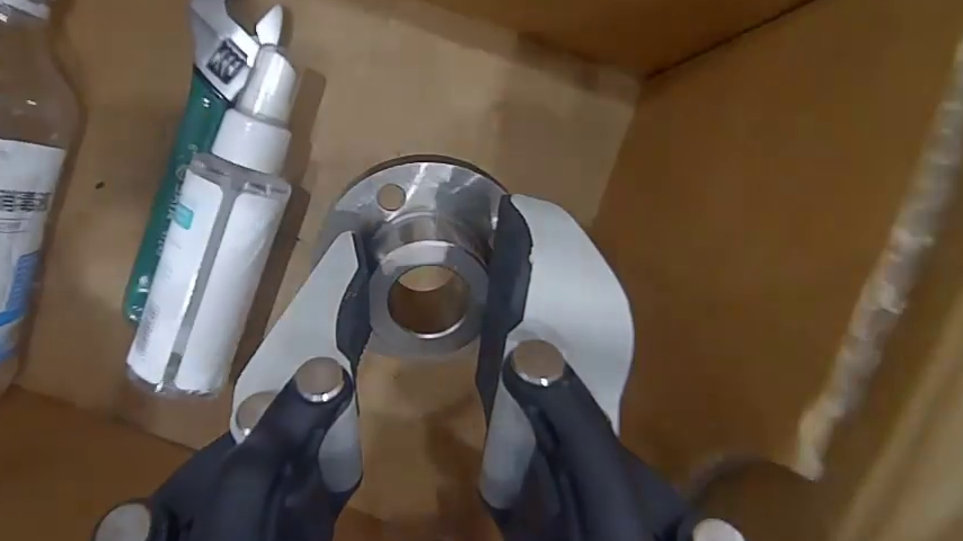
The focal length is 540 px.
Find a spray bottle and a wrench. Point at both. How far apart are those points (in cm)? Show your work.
Spray bottle: pixel (218, 236), depth ≈ 19.5 cm
Wrench: pixel (222, 10), depth ≈ 21.0 cm
Offset in the image plane ≈ 8.9 cm
Depth offset = 21.0 - 19.5 = 1.5 cm
Total distance = √(offset in the image plane² + depth offset²) = √(8.9² + 1.5²) = 9.0 cm
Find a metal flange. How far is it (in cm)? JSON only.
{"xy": [412, 195], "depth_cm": 13.5}
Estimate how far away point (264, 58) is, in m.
0.199
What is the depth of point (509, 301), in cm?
10.6
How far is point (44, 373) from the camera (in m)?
0.235
